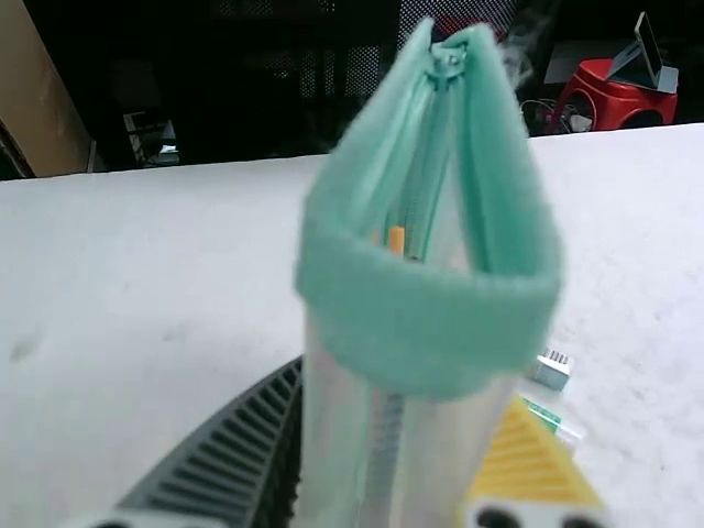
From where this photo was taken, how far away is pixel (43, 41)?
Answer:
about 53.5 in
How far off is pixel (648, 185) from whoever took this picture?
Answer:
about 19.9 in
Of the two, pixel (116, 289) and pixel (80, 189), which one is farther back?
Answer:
pixel (80, 189)
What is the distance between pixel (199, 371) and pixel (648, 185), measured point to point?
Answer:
about 18.2 in
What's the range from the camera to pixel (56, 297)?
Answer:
about 14.7 in
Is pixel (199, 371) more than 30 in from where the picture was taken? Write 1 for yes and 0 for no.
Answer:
0
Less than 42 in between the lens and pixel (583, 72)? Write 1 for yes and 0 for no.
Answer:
0
